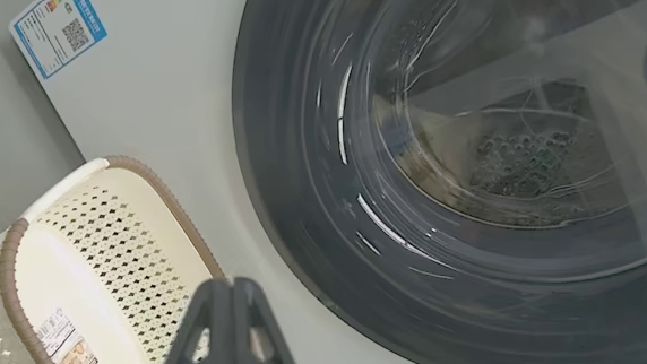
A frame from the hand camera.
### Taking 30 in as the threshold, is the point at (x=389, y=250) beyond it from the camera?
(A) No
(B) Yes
A

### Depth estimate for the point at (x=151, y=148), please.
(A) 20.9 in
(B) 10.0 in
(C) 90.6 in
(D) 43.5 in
A

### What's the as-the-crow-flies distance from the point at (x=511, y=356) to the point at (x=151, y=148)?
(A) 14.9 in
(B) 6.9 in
A

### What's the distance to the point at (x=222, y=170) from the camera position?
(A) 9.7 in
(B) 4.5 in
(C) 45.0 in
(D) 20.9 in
D

